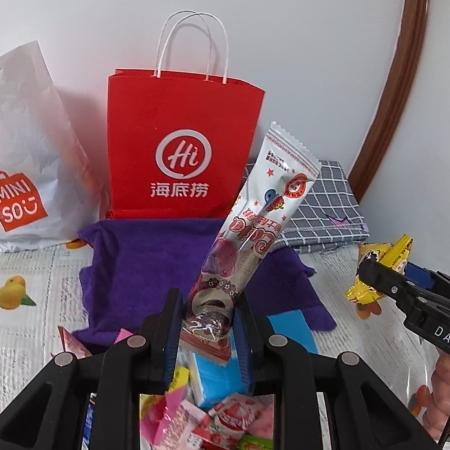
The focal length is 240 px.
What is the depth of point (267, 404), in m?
0.230
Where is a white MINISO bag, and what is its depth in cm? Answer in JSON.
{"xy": [12, 153], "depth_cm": 21.8}
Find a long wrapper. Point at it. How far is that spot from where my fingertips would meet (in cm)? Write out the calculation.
Where the fingertips would meet: at (205, 296), depth ≈ 13.1 cm
Long wrapper: at (284, 172), depth ≈ 9.7 cm
Forward = object depth − fingertip depth = 9.7 − 13.1 = -3.4 cm
Right of the fingertips ≈ 3.4 cm
Down from the fingertips ≈ -6.1 cm
Straight-line distance = √(forward² + right² + down²) = √((-3.4)² + 3.4² + (-6.1)²) = 7.8 cm
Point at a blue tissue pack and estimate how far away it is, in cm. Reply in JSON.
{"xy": [213, 382], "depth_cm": 21.1}
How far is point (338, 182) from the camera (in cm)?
56.7
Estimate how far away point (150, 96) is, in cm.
27.3
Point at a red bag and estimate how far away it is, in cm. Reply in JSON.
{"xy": [180, 132], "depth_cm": 32.1}
